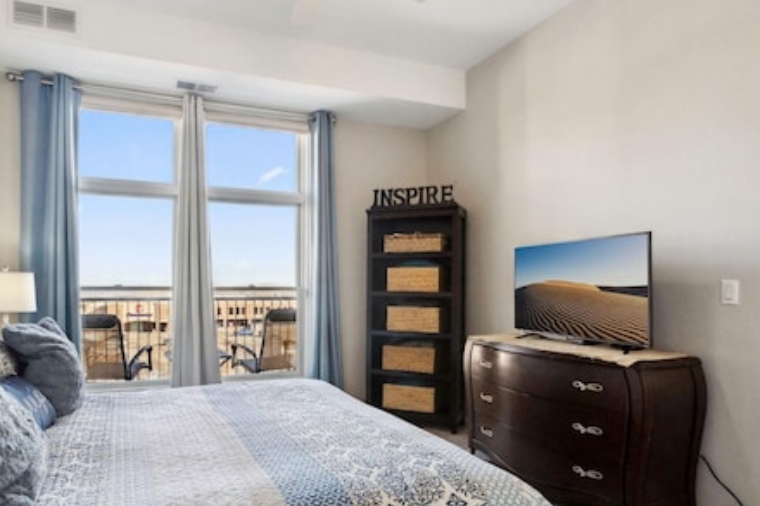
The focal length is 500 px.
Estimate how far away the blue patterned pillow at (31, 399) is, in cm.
177.6
